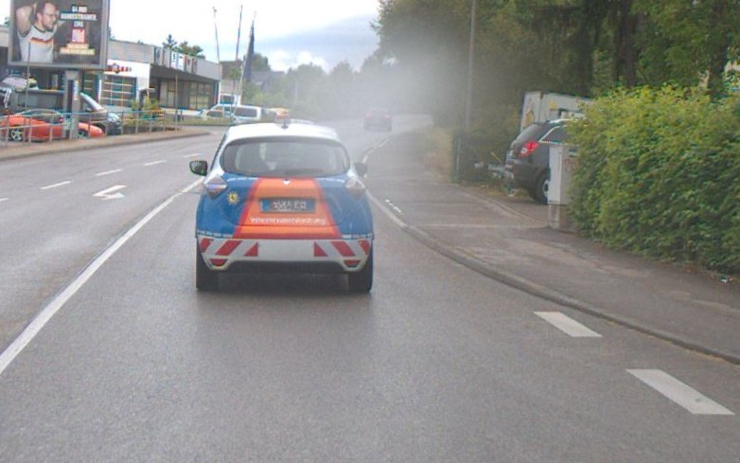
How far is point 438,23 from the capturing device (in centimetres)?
6464

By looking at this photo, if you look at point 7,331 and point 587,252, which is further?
point 587,252

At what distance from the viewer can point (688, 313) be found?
41.6ft

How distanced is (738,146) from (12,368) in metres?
9.34

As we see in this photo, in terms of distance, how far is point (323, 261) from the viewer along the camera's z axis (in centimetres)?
1370

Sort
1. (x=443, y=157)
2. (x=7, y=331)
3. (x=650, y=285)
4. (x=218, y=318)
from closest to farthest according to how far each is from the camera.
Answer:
(x=7, y=331)
(x=218, y=318)
(x=650, y=285)
(x=443, y=157)

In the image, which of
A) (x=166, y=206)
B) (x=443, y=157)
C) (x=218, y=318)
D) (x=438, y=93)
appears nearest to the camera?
(x=218, y=318)

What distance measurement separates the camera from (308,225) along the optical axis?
13.7m

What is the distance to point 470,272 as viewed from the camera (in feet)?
54.6

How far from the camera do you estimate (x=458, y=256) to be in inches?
729

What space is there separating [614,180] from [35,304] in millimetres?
9579

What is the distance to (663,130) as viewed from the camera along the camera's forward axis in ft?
58.1

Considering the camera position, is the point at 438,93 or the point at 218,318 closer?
the point at 218,318

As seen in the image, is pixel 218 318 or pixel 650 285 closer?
pixel 218 318

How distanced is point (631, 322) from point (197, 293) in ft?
12.9

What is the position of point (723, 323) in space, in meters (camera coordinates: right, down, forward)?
(2.77, 0.68, 12.26)

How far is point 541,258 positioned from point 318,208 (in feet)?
15.7

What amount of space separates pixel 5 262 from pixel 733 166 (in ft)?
25.9

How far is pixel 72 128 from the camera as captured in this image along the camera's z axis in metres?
57.3

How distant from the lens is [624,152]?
19698 mm

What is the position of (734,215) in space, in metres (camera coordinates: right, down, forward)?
(3.86, -0.17, 16.48)

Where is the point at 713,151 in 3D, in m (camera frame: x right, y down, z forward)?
(3.77, -0.85, 17.04)

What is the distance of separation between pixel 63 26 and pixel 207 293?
45.1m
